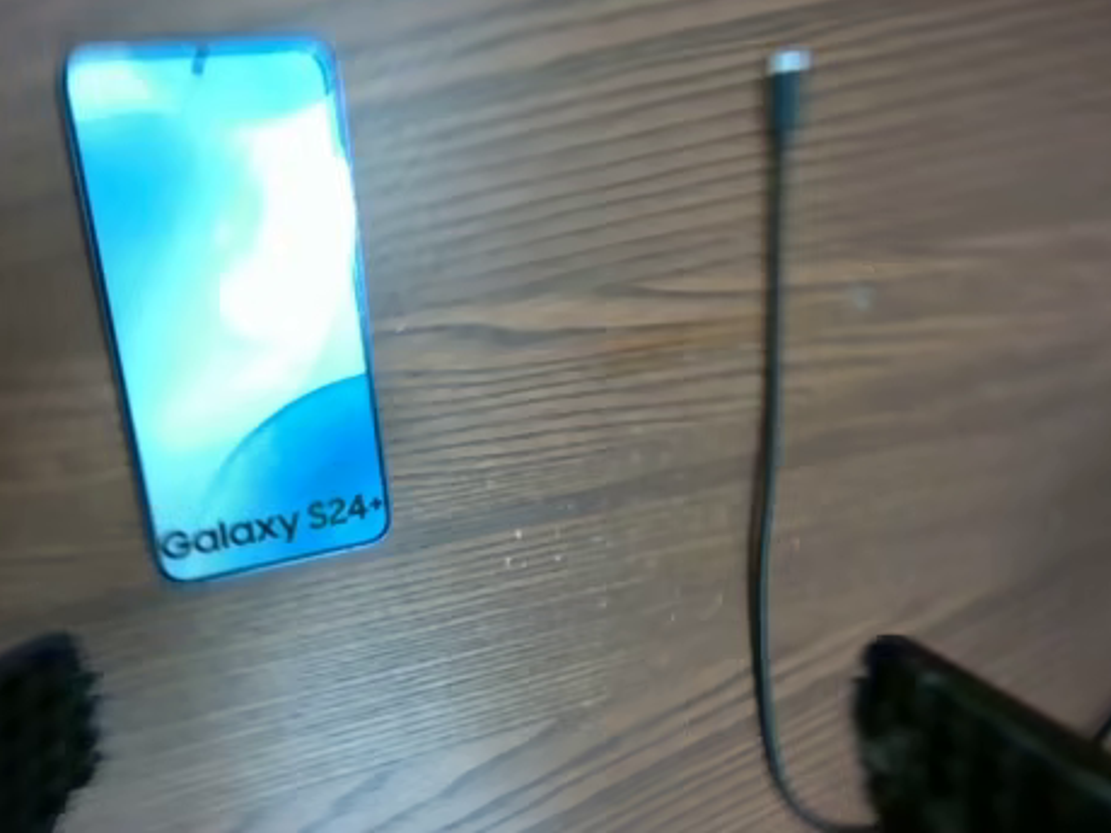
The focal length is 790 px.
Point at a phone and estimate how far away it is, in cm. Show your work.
Location: (201, 119)
Opposite edges: (192, 42), (279, 561)
Size in the image = √((279 - 192)² + (561 - 42)²) = 526 px
Physical size ≈ 16.0 cm
Depth = focal length × physical size / size in the image = 790 × 16.0 / 526 = 24.0 cm
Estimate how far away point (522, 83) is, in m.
0.263
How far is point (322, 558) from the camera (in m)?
0.270
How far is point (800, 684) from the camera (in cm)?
34.9
